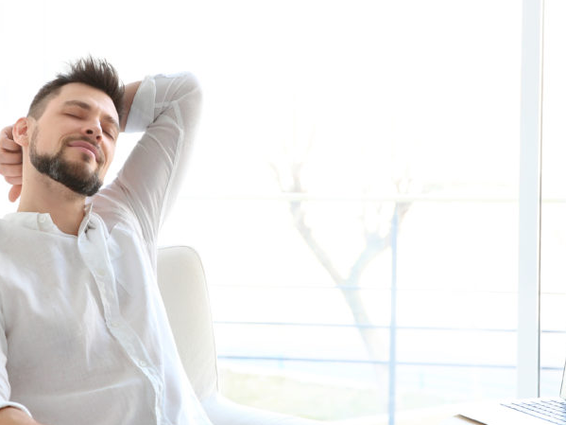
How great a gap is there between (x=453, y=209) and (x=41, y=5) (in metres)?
2.18

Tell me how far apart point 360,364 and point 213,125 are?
4.11 ft

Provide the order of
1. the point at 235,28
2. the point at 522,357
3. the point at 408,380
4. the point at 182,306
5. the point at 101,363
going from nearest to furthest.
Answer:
1. the point at 101,363
2. the point at 182,306
3. the point at 522,357
4. the point at 235,28
5. the point at 408,380

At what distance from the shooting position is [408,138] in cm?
416

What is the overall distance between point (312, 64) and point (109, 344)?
2.37 m

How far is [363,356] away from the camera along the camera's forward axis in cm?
435

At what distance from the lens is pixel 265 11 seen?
3116 mm

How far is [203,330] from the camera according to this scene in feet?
6.54

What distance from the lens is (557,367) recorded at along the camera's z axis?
2879 millimetres

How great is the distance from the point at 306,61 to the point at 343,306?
3.98 ft

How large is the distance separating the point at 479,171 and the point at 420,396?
107cm

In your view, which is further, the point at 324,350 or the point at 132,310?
the point at 324,350

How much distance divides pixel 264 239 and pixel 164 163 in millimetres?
2259

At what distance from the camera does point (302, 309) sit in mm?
4143

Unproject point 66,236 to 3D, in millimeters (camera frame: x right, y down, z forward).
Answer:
(-405, 44, 1683)

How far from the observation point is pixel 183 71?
2.01 meters

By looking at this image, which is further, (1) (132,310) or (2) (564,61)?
(2) (564,61)

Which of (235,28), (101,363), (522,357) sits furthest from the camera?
(235,28)

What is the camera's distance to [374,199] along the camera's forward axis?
3427 millimetres

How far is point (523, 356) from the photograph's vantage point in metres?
2.48

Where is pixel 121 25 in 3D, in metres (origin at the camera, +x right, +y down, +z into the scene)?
(-0.49, -0.57, 2.72)

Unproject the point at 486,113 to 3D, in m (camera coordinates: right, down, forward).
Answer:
(0.90, -0.44, 3.98)
